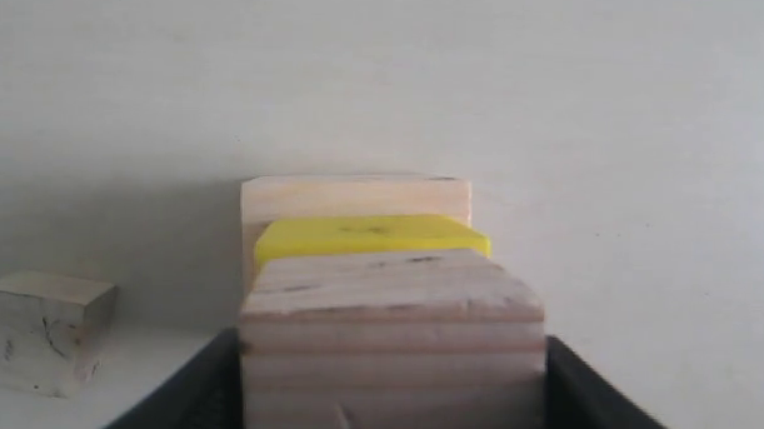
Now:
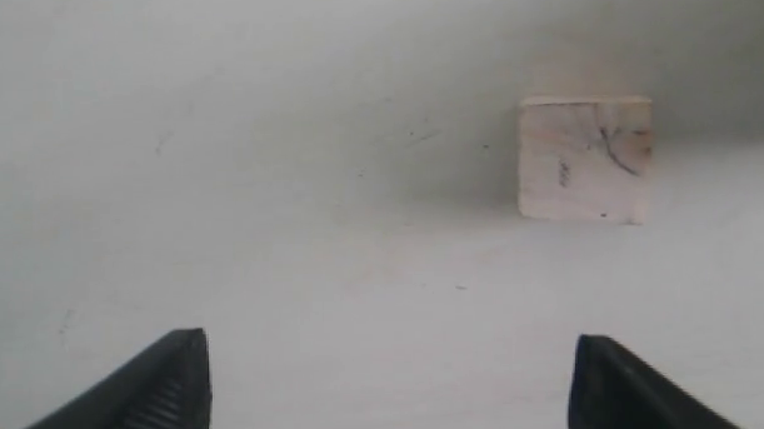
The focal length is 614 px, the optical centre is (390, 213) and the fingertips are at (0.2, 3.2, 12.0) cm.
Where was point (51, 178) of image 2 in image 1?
out of view
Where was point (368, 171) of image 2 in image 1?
out of view
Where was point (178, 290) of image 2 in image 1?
out of view
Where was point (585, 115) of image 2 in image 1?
[32, 305]
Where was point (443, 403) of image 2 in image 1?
out of view
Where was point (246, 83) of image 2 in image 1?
out of view
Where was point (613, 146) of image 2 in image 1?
[51, 333]
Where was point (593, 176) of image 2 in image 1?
[31, 355]
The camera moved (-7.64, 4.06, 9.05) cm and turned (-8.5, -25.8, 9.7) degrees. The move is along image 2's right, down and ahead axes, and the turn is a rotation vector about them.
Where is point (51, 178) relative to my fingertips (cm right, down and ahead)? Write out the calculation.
In image 1: out of view, so can't triangulate
Depth: about 30.9 cm
Right of the camera: about -16.8 cm
Down from the camera: about -1.8 cm
Offset = (right, down, depth) - fingertips = (-16.8, -1.8, 30.9) - (0.2, 3.2, 12.0) = (-17.0, -5.0, 18.9) cm
Would closing now pinch that exact spot? no
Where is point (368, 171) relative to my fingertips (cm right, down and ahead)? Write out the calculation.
In image 1: out of view, so can't triangulate
Depth: about 26.0 cm
Right of the camera = (x - centre x) * depth / focal length = (368 - 390) * 26.0 / 614 = -0.9 cm
Down from the camera = (y - centre y) * depth / focal length = (171 - 213) * 26.0 / 614 = -1.8 cm
Offset = (right, down, depth) - fingertips = (-0.9, -1.8, 26.0) - (0.2, 3.2, 12.0) = (-1.1, -5.0, 14.0) cm
Would closing now pinch that exact spot? no
